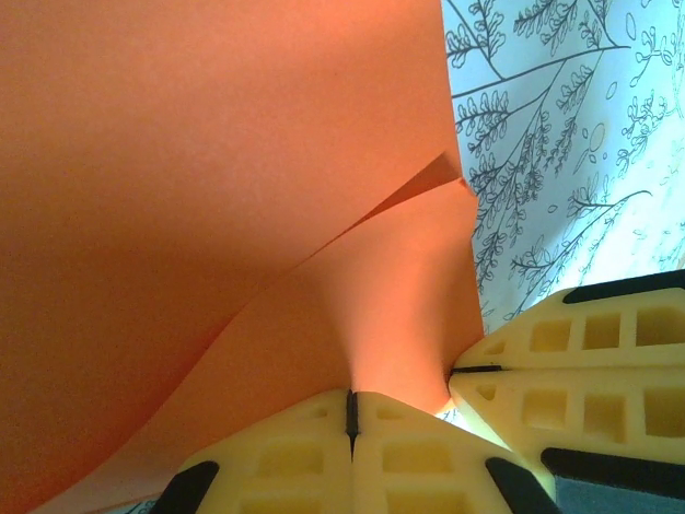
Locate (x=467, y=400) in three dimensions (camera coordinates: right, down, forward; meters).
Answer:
(0.032, 0.036, 0.108)

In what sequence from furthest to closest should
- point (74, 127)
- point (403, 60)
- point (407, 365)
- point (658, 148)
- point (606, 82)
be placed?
point (658, 148)
point (606, 82)
point (407, 365)
point (403, 60)
point (74, 127)

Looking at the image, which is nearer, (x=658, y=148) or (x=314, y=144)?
(x=314, y=144)

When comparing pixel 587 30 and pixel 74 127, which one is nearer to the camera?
pixel 74 127

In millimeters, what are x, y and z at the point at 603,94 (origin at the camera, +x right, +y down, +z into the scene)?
(78, -48, 126)

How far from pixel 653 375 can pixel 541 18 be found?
0.080 m

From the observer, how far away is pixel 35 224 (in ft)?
0.154

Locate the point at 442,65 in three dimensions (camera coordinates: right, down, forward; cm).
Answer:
(1.8, -3.5, 7.8)

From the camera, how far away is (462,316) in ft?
0.369

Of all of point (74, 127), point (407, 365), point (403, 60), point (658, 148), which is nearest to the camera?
point (74, 127)

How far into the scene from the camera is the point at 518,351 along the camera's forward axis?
0.109m

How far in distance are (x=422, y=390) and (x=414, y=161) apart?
62 mm

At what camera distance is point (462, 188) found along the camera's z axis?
3.71 inches

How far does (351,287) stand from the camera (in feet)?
0.267

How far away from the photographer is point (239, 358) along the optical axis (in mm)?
70

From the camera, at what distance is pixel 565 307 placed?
10.9cm

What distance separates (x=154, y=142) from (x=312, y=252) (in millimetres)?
30

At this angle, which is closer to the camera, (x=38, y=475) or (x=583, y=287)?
(x=38, y=475)

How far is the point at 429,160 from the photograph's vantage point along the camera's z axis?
3.30 inches

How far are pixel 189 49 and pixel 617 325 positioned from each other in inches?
4.11

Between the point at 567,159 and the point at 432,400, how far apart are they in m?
0.080

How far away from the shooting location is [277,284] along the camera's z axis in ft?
0.231

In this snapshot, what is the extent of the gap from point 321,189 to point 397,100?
0.021 metres
